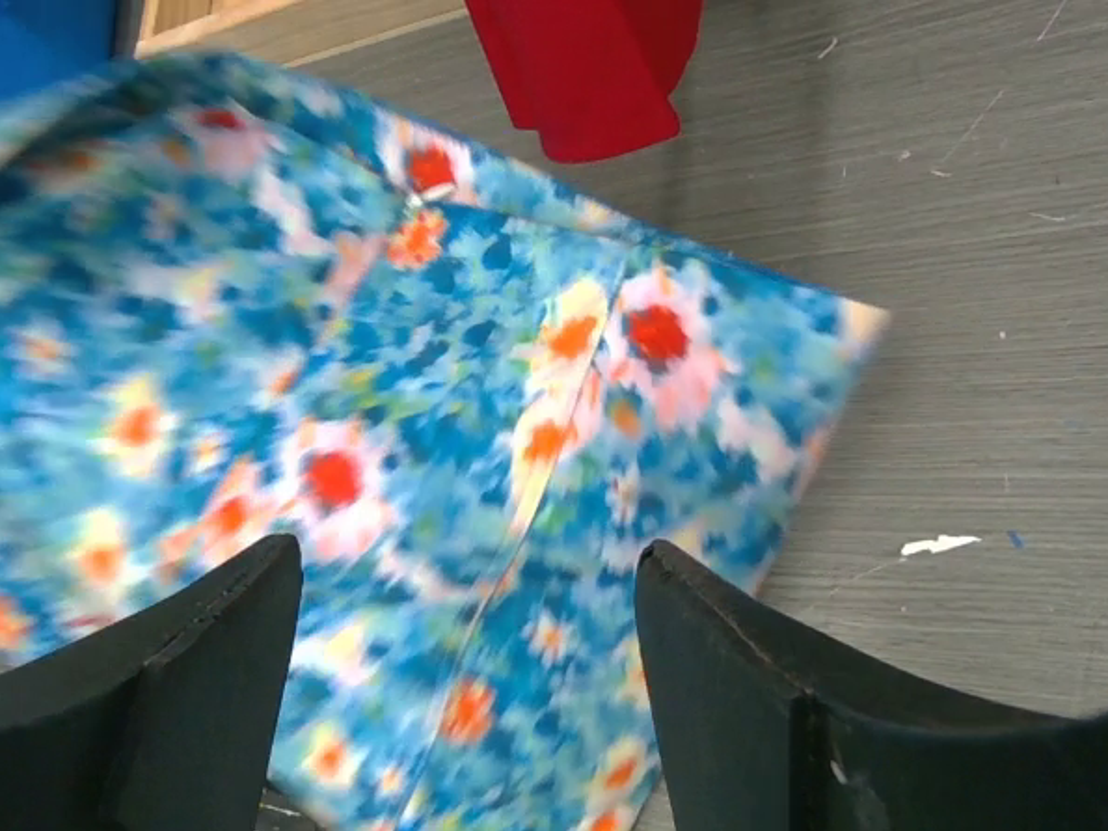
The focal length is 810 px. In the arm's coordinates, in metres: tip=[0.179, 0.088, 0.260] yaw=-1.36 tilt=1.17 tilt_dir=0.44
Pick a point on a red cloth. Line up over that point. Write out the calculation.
Red cloth: pixel (589, 56)
Where the gripper would land: (741, 611)
Offset right in the picture ≈ 0.014 m, after correcting for the viewing angle (in raw pixels, the point is left of the landing spot)
Offset up in the picture ≈ 0.134 m
Picture right, in the arm's axes = (cos(yaw), sin(yaw)) = (cos(-1.36), sin(-1.36)) = (0.209, -0.978)
Picture up, in the arm's axes = (-sin(yaw), cos(yaw)) = (0.978, 0.209)
Move = offset right * picture right + offset up * picture up = 0.014 * (0.209, -0.978) + 0.134 * (0.978, 0.209) = (0.134, 0.014) m
New position = tip + move = (0.179, 0.088) + (0.134, 0.014) = (0.313, 0.102) m
Distance to move = sqrt(0.134^2 + 0.014^2) = 0.135 m
Lined up before moving (within 0.02 m)? 0.135 >= 0.02, so no
